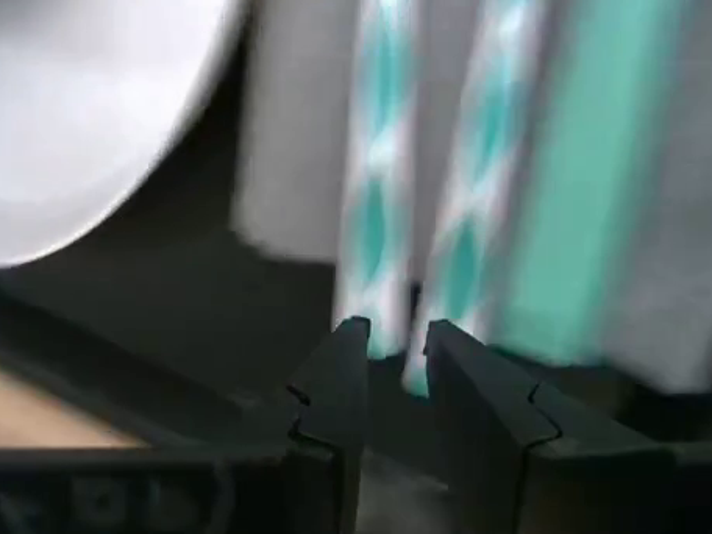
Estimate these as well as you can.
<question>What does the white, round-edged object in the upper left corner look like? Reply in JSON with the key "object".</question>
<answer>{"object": "plate or bowl"}</answer>
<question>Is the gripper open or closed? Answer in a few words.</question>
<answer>Partly open</answer>
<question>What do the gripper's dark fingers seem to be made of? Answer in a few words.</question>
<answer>Black plastic or rubber</answer>
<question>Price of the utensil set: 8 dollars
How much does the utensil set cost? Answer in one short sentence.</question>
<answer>The utensil set costs 8 dollars.</answer>
<question>How far into the scene is the teal handle at column 381, row 328, counting from the camera?</question>
<answer>It's 12.7 centimeters away.</answer>
<question>Depth reading at the surface at column 367, row 511?</question>
<answer>I'd say 15.5 centimeters.</answer>
